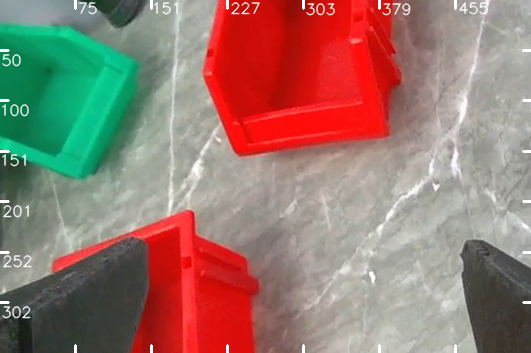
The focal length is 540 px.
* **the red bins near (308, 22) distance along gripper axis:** 31cm
